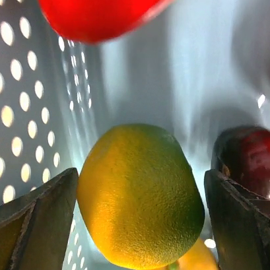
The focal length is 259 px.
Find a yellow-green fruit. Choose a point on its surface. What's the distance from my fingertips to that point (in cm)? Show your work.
Where the fingertips would meet: pixel (141, 176), depth ≈ 14.9 cm
Yellow-green fruit: pixel (136, 205), depth ≈ 11.8 cm
Forward = object depth - fingertip depth = 11.8 - 14.9 = -3.1 cm
Right of the fingertips ≈ -0.2 cm
Down from the fingertips ≈ 1.0 cm
Total distance = √(forward² + right² + down²) = √((-3.1)² + (-0.2)² + 1.0²) = 3.3 cm
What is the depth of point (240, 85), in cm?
14.8
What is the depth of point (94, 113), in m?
0.16
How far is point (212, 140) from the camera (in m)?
0.17
